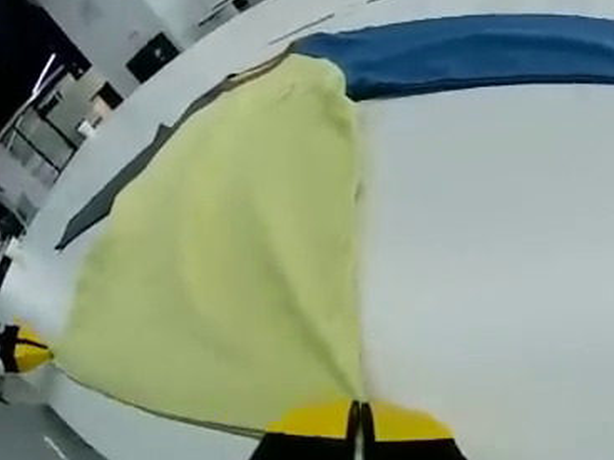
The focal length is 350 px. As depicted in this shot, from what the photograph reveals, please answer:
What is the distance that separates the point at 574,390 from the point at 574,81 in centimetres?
16.5

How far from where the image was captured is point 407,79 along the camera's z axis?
218 mm

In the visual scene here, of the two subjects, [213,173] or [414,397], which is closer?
[414,397]

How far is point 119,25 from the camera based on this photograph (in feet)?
7.37

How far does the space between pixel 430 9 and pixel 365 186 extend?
0.807 ft

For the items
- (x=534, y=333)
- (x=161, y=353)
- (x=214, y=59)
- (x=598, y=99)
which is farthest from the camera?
(x=214, y=59)

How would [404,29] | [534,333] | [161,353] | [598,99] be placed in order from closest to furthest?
1. [534,333]
2. [598,99]
3. [161,353]
4. [404,29]

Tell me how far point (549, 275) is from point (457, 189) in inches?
2.35

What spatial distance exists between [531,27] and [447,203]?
17.0 cm

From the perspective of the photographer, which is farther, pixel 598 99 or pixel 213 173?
pixel 213 173

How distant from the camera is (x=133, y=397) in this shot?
0.19 meters

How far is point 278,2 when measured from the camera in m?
0.80

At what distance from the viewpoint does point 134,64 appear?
233.8cm

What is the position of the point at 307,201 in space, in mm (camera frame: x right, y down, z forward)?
(0, -16, 195)

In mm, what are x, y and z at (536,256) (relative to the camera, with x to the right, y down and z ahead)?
(83, 10, 110)

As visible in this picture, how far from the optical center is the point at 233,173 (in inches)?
10.26

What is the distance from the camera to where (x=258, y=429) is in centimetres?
13.1

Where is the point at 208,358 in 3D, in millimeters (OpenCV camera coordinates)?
(-51, 63, 164)

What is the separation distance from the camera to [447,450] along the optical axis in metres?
0.07

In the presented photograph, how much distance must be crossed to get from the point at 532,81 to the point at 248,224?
0.19 m

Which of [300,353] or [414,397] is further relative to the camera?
[300,353]

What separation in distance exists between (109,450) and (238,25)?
968 millimetres

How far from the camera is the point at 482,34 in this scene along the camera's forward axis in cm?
20.9
